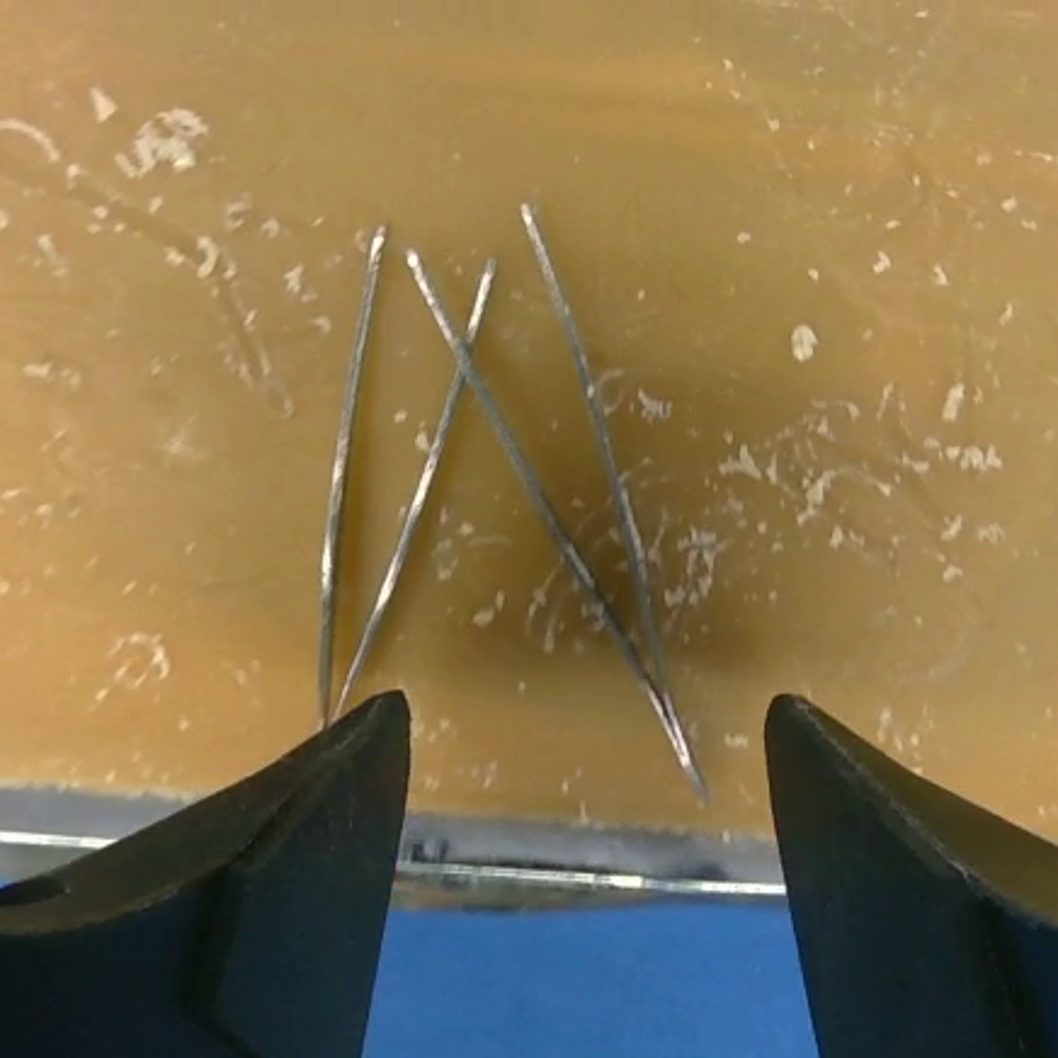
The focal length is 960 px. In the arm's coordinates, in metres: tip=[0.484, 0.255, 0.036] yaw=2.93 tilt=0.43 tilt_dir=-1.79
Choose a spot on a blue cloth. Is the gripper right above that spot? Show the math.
Blue cloth: at (610, 1037)
Spot straight below the gripper: (586, 672)
Gap right in the image ≈ 0.005 m
Gap up in the image ≈ -0.098 m
Image right, in the arm's axes = (cos(yaw), sin(yaw)) = (cos(2.93), sin(2.93)) = (-0.978, 0.210)
Image up, in the arm's axes = (-sin(yaw), cos(yaw)) = (-0.210, -0.978)
Move = gap right · image right + gap up · image up = 0.005 · (-0.978, 0.210) + (-0.098) · (-0.210, -0.978) = (0.016, 0.097) m
Goal = tip + move = (0.484, 0.255) + (0.016, 0.097) = (0.500, 0.352) m
Length of the move = √(0.016² + 0.097²) = 0.098 m
Lined up (within 0.02 m)? 0.098 ≥ 0.02, so no
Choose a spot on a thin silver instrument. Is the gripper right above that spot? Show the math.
Thin silver instrument: at (481, 304)
Spot straight below the gripper: (586, 672)
Gap right in the image ≈ -0.014 m
Gap up in the image ≈ 0.060 m
Image right, in the arm's axes = (cos(yaw), sin(yaw)) = (cos(2.93), sin(2.93)) = (-0.978, 0.210)
Image up, in the arm's axes = (-sin(yaw), cos(yaw)) = (-0.210, -0.978)
Move = gap right · image right + gap up · image up = -0.014 · (-0.978, 0.210) + 0.060 · (-0.210, -0.978) = (0.001, -0.062) m
Goal = tip + move = (0.484, 0.255) + (0.001, -0.062) = (0.485, 0.193) m
Length of the move = √(0.001² + (-0.062)²) = 0.062 m
Lined up (within 0.02 m)? 0.062 ≥ 0.02, so no
